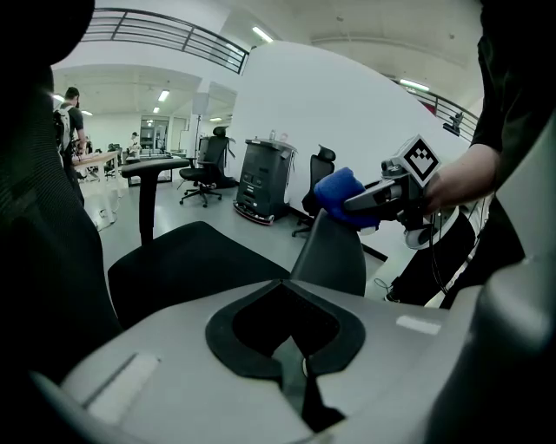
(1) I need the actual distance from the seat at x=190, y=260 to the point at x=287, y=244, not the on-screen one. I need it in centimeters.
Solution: Approximately 119.4 cm.
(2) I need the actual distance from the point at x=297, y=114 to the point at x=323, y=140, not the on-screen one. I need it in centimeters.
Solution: Approximately 66.3 cm.
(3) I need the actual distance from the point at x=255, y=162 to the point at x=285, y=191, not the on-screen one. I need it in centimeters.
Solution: Approximately 58.5 cm.
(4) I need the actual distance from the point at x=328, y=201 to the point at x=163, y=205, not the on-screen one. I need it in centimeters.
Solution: Approximately 219.1 cm.
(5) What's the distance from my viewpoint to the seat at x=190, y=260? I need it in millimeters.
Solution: Approximately 383 mm.
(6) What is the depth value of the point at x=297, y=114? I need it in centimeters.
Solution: Approximately 180.2 cm.
